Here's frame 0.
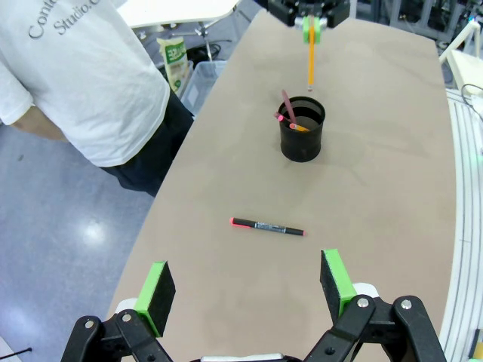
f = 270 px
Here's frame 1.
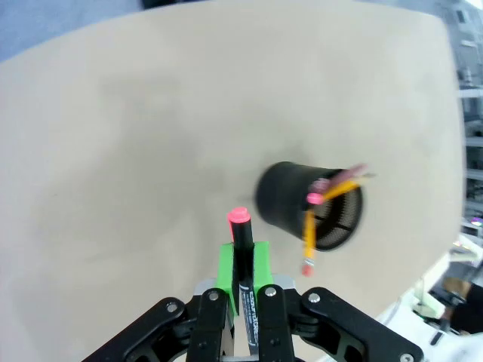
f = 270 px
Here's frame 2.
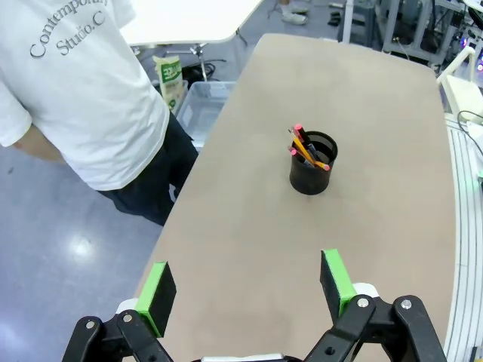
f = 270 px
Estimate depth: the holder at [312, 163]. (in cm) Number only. 46.2
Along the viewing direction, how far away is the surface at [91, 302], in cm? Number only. 140.5
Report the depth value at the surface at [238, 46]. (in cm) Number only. 115.0
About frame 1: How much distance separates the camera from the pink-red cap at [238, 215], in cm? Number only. 13.9
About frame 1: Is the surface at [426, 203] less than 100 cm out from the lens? yep
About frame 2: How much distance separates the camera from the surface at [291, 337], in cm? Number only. 41.1
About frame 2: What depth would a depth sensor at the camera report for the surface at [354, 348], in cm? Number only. 8.1
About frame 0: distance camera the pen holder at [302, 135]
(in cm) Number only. 45.5
